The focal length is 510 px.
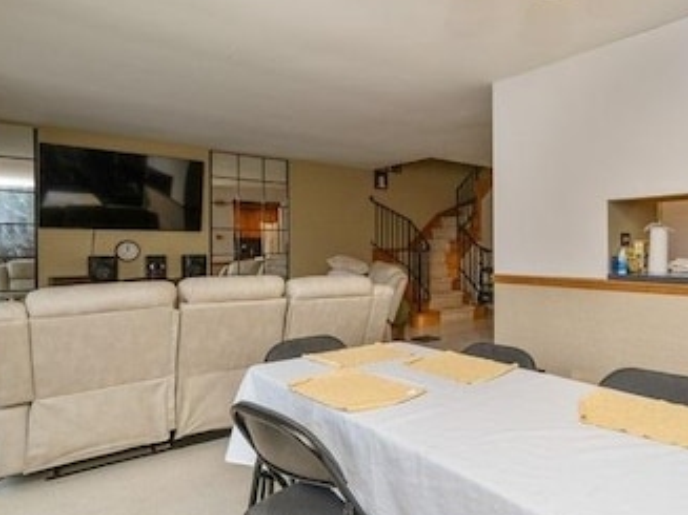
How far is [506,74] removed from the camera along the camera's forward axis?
135 inches

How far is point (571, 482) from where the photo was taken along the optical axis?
1049mm

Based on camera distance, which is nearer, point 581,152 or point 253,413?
point 253,413

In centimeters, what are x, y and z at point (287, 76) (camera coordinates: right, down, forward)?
(-35, -129, 379)

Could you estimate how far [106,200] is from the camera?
6298mm

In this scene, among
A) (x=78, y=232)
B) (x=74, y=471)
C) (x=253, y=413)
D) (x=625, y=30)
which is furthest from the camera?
(x=78, y=232)

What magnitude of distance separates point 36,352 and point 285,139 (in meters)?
3.73

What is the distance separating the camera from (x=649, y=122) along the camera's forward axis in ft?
8.57

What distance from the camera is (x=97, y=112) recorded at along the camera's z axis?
5.20 meters

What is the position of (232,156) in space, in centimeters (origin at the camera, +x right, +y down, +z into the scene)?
(-133, -132, 705)

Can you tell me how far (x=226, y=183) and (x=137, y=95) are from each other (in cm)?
252

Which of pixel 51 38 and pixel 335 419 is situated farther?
pixel 51 38

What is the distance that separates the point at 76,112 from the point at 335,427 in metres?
4.65

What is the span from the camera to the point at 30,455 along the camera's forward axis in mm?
3043

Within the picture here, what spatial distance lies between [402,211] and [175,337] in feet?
18.6

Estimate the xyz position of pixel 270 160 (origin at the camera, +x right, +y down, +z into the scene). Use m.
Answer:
(-0.89, -1.33, 7.29)

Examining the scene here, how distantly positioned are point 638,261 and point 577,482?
223 centimetres

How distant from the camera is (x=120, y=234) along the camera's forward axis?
6.44m

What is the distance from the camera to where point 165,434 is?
3.35 meters

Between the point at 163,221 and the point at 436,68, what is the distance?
4.27 meters

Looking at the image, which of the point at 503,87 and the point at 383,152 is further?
the point at 383,152

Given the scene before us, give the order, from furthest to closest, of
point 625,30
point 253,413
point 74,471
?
point 74,471 > point 625,30 > point 253,413

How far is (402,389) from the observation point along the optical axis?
5.83 ft
